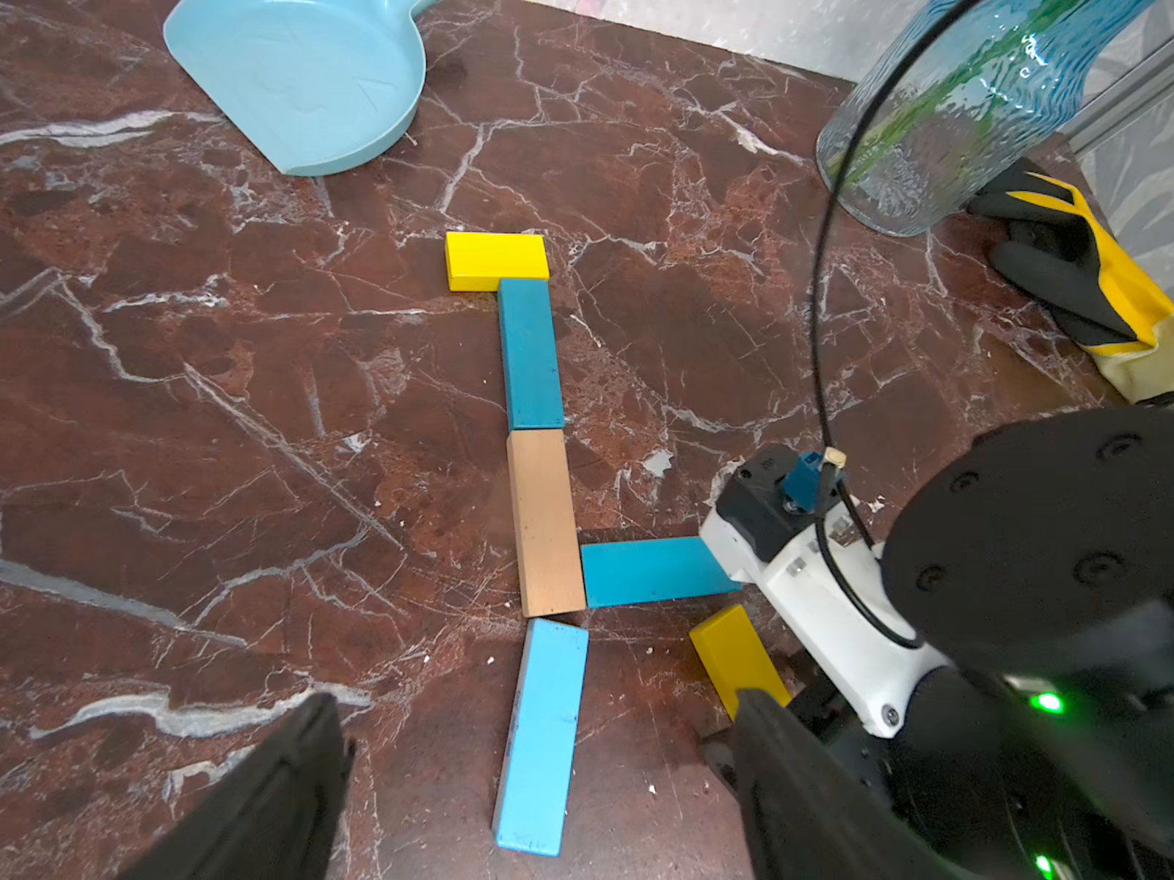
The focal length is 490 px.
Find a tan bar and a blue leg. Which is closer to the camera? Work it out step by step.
Tan bar: at (545, 523), depth ≈ 25.5 cm
Blue leg: at (541, 734), depth ≈ 22.4 cm
Depths: 22.4 < 25.5
Answer: blue leg
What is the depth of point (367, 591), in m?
0.24
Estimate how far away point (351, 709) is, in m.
0.22
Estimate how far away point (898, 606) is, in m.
0.12
